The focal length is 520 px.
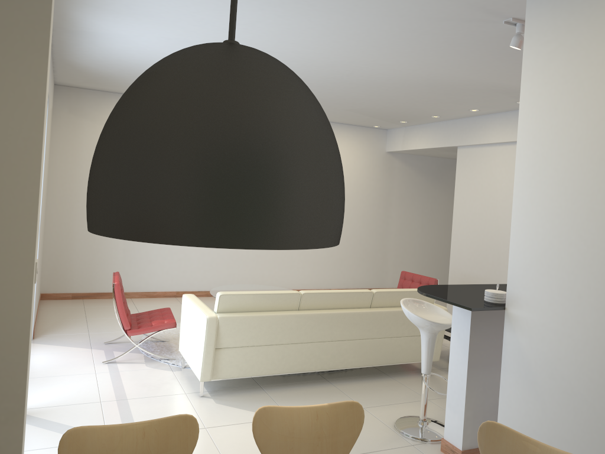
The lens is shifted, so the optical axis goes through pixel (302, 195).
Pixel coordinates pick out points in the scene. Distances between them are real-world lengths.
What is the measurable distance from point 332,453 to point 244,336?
2348mm

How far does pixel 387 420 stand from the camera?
4334 millimetres

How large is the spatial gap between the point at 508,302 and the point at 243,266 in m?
6.30

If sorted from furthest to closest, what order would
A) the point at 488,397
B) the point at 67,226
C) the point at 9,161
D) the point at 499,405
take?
the point at 67,226 → the point at 488,397 → the point at 499,405 → the point at 9,161

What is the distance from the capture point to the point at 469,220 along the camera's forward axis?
26.6 feet

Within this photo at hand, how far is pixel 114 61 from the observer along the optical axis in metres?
6.02

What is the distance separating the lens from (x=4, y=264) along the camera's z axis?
7.93ft

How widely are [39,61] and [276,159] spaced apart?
195cm

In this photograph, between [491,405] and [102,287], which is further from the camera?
[102,287]

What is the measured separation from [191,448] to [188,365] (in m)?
2.91

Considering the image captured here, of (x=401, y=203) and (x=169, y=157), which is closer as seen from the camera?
(x=169, y=157)

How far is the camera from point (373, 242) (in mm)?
10120

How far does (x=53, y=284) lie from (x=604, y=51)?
7.61m

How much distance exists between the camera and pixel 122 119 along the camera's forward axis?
1.05m

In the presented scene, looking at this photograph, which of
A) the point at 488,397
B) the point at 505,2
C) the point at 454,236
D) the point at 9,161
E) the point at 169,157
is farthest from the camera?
the point at 454,236

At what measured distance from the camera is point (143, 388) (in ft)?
15.2

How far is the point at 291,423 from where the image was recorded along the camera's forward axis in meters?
2.29

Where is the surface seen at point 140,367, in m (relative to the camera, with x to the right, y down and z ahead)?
(-1.60, 1.70, 5.16)

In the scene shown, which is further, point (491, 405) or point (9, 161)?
point (491, 405)

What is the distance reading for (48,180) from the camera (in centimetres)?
772

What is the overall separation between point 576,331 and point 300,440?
62.0 inches

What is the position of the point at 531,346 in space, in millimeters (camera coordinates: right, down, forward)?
(1322, 866, 3020)

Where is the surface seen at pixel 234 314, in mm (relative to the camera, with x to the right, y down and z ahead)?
(-584, 1024, 4517)
